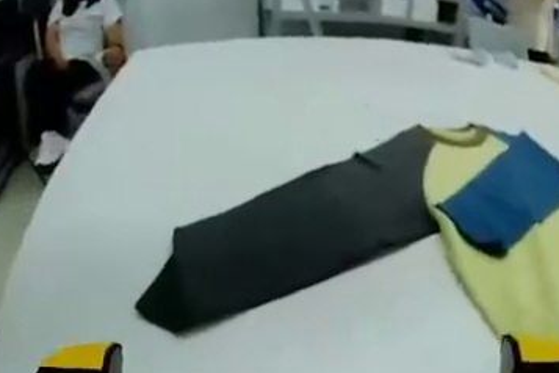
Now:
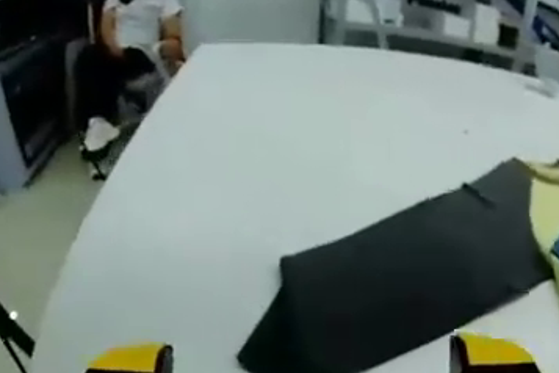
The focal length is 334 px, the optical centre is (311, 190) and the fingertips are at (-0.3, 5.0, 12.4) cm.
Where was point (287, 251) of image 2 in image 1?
[180, 223]
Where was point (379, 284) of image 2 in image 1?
[257, 244]
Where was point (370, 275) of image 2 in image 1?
[250, 236]
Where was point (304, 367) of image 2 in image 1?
[188, 312]
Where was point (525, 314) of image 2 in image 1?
[405, 265]
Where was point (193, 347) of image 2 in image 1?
[106, 305]
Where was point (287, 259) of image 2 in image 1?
[179, 229]
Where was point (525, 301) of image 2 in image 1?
[404, 254]
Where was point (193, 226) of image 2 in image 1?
[113, 212]
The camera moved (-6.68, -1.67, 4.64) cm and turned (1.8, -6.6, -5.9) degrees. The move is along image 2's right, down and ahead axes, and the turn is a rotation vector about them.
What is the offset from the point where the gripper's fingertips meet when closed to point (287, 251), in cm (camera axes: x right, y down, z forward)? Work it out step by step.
Match in image 1: (180, 223)
Lens distortion: too large to triangulate
Depth by eye ~ 25.3 cm
Right of the camera = (x - centre x) * depth / focal length = (287 - 311) * 25.3 / 334 = -1.8 cm
Down from the camera = (y - centre y) * depth / focal length = (251 - 190) * 25.3 / 334 = 4.6 cm
Offset = (right, down, depth) - fingertips = (-1.8, 4.6, 25.3) - (-0.3, 5.0, 12.4) = (-1.5, -0.4, 12.9) cm
Would the fingertips close on that exact spot? no
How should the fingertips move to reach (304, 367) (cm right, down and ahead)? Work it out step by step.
Match in image 1: (188, 312)
Lens distortion: too large to triangulate
Depth by eye ~ 17.2 cm
Right of the camera ~ -0.4 cm
Down from the camera ~ 10.1 cm
Offset = (right, down, depth) - fingertips = (-0.4, 10.1, 17.2) - (-0.3, 5.0, 12.4) = (-0.1, 5.1, 4.8) cm
Would the fingertips close on that exact spot? no
